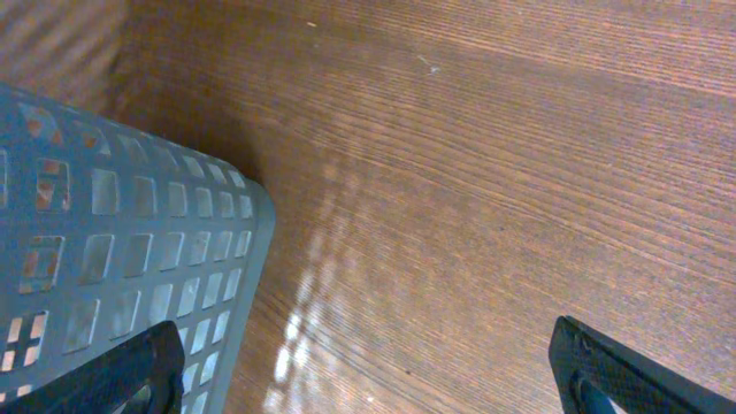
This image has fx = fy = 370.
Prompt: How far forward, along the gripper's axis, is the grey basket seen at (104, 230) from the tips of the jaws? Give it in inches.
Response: Estimated 3 inches.

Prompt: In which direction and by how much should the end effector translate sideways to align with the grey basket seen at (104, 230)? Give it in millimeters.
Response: About 129 millimeters to the left, I think.

